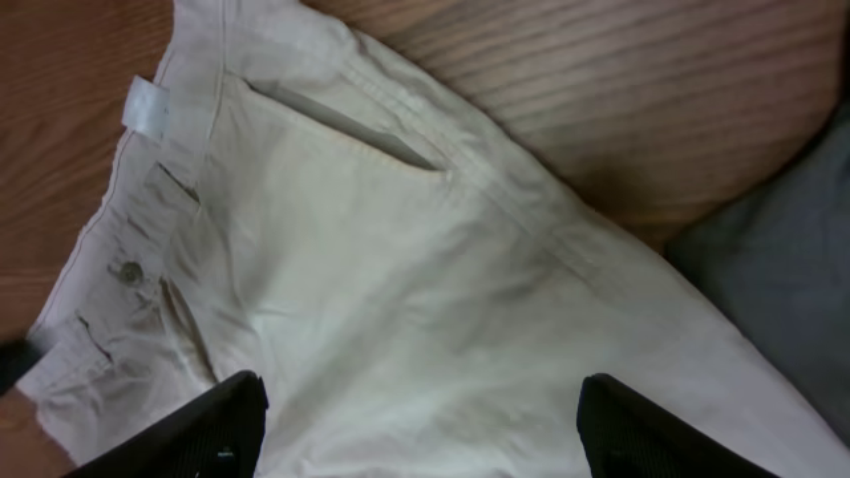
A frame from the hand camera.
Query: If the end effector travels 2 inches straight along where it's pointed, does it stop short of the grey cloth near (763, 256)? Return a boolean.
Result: true
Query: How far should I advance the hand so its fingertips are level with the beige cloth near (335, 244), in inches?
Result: ~6.5 inches
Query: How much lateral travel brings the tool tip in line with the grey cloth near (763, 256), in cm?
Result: right 15.7 centimetres
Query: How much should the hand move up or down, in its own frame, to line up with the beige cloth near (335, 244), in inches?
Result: down 1.7 inches
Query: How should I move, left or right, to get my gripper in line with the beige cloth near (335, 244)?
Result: left
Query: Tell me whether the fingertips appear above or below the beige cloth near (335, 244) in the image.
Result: below
